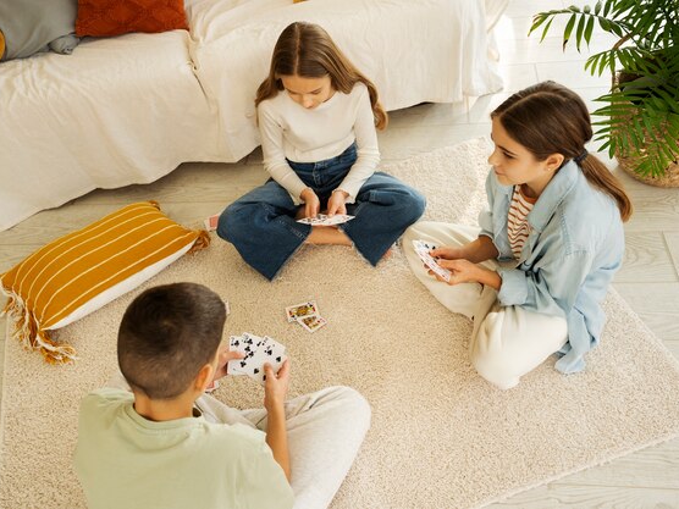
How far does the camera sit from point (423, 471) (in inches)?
68.1

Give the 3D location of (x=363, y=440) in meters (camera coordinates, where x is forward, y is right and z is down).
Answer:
(1.79, 0.08, 0.60)

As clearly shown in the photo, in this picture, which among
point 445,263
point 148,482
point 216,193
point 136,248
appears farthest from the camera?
point 216,193

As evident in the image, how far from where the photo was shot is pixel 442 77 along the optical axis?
2.74 m

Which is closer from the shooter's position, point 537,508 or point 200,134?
point 537,508

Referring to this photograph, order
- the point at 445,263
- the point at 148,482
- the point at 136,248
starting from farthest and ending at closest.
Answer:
the point at 136,248 > the point at 445,263 > the point at 148,482

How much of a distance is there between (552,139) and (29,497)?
1.93 m

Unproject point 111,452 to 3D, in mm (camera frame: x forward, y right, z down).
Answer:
(1133, -462, 401)

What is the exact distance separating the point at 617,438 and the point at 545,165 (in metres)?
0.89

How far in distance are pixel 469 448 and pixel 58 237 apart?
2048 millimetres

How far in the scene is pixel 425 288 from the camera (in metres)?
2.21

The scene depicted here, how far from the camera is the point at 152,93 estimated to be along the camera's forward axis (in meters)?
2.47

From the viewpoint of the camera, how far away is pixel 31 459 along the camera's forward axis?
1.88 m

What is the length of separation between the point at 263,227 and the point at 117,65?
40.8 inches

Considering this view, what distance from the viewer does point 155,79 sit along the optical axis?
245cm

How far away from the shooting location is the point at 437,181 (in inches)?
103

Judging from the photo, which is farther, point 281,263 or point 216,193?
point 216,193

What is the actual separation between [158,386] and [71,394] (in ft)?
3.71

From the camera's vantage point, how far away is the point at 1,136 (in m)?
2.43

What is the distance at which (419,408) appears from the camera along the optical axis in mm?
1870

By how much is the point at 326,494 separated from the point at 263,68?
5.84 feet

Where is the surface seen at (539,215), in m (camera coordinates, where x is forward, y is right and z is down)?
(1.70, 0.61, -0.12)

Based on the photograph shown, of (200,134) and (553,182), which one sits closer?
(553,182)
